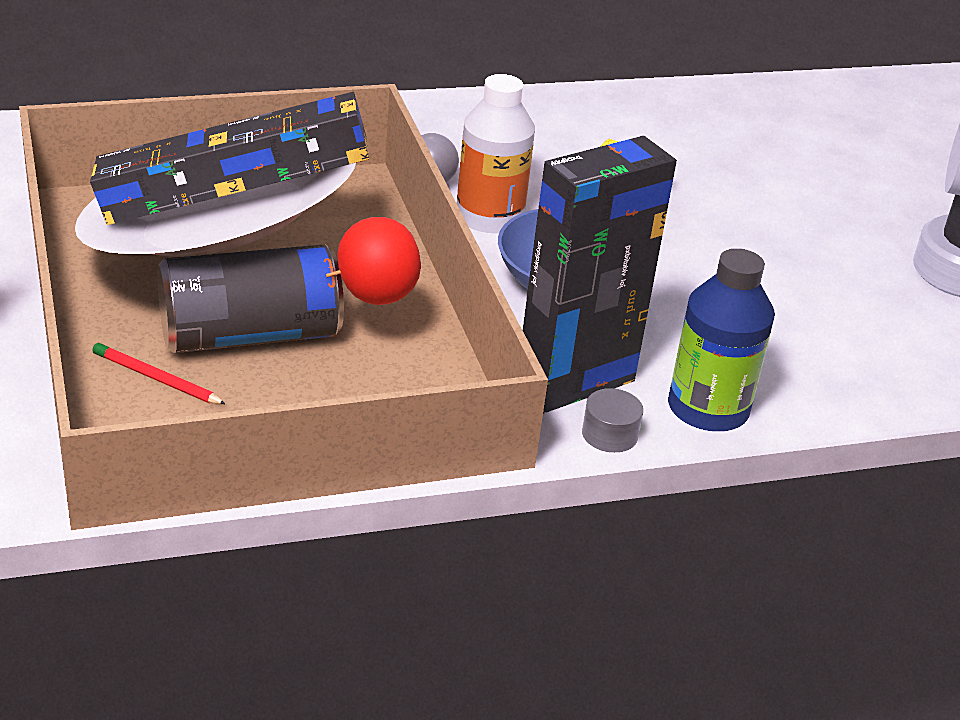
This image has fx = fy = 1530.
the depth at the box located at (595, 265)?
Options: 40 inches | 77 inches
40 inches
how about the spot at (157, 210), is it farther than 20 inches from the camera
Options: Yes | No
Yes
The box located at (595, 265) is how far from the pencil located at (156, 374)?
Options: 12 inches | 3 inches | 6 inches
12 inches
depth of the spot at (163, 276)
Options: 15 inches | 24 inches | 69 inches | 41 inches
41 inches
depth of the bottle located at (723, 345)
Options: 40 inches | 84 inches | 177 inches
40 inches
Measure how much further back the spot at (425, 15) is relative to the spot at (649, 417).
Options: 238 inches | 114 inches | 79 inches | 165 inches
79 inches
What's the depth of the pencil located at (156, 374) in this frame?
Options: 19 inches | 41 inches
41 inches
